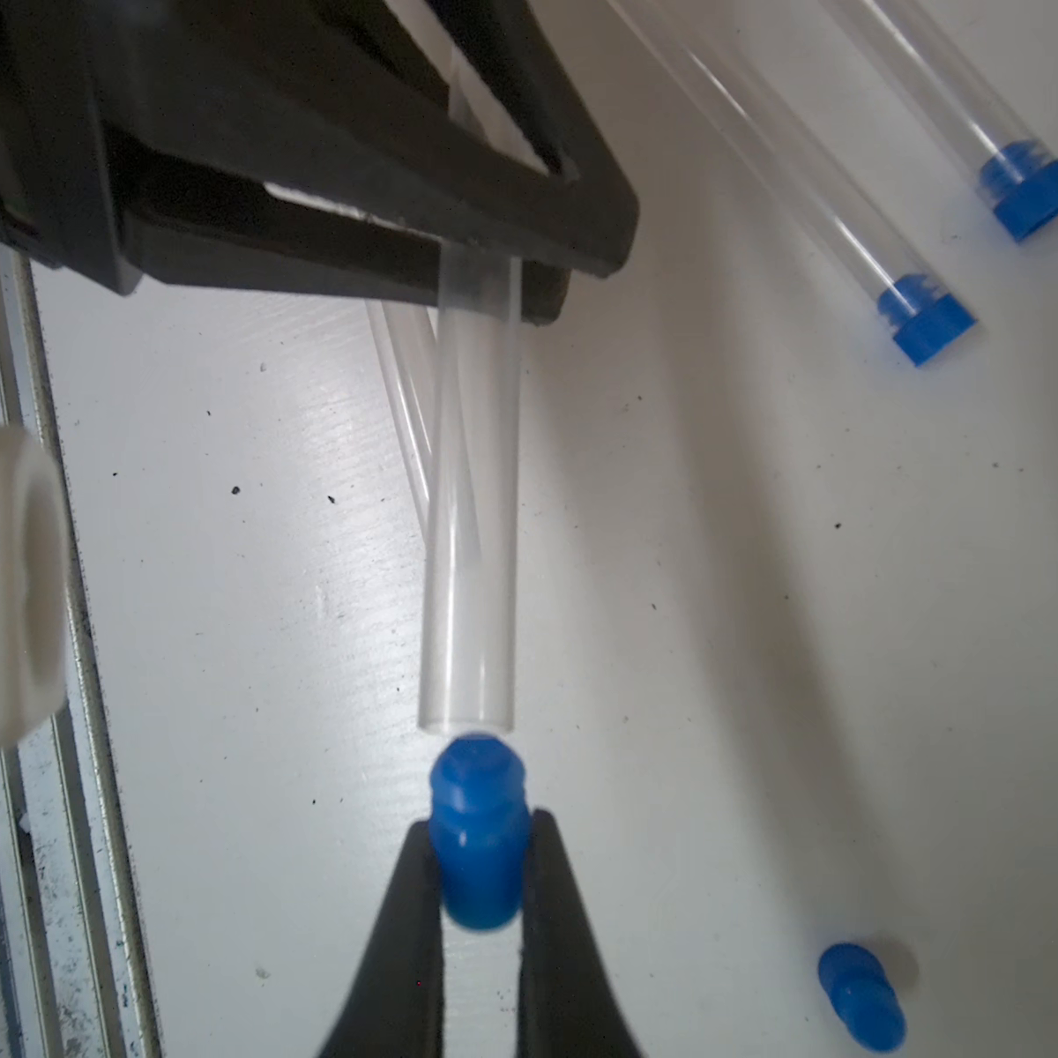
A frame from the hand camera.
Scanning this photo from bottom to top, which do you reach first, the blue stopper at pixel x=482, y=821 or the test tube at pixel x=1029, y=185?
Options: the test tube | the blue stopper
the blue stopper

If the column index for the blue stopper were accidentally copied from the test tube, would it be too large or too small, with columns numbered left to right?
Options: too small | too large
too large

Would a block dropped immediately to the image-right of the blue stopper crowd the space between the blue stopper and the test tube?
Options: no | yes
yes

